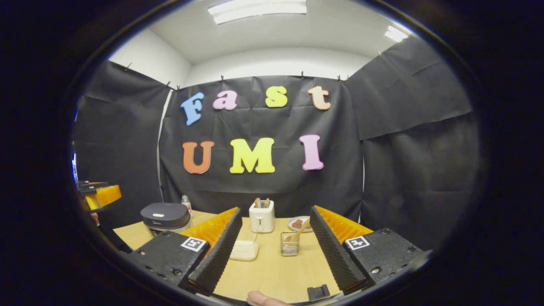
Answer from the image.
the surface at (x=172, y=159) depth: 1.02m
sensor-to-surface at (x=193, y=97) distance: 1.11m
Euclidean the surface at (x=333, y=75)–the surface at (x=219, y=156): 1.67m
